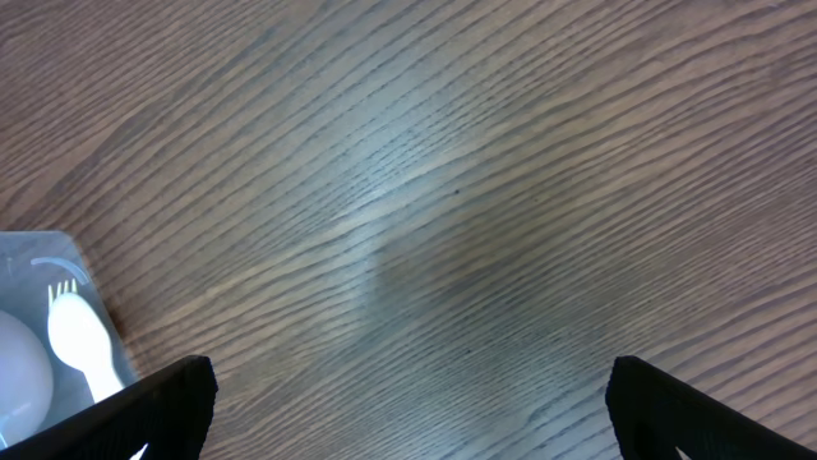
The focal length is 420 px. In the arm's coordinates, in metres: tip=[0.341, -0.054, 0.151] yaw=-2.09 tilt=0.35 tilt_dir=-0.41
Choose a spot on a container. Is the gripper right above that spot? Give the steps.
Container: at (52, 243)
Spot straight below the gripper: (416, 265)
Error right in the image ≈ -0.238 m
Error up in the image ≈ 0.011 m
Image right, in the arm's axes = (cos(yaw), sin(yaw)) = (cos(-2.09), sin(-2.09)) = (-0.496, -0.868)
Image up, in the arm's axes = (-sin(yaw), cos(yaw)) = (0.868, -0.496)
Move = error right * image right + error up * image up = -0.238 * (-0.496, -0.868) + 0.011 * (0.868, -0.496) = (0.128, 0.201) m
New position = tip + move = (0.341, -0.054) + (0.128, 0.201) = (0.469, 0.147) m
Length of the move = sqrt(0.128^2 + 0.201^2) = 0.238 m
Lined up (within 0.02 m)? 0.238 >= 0.02, so no
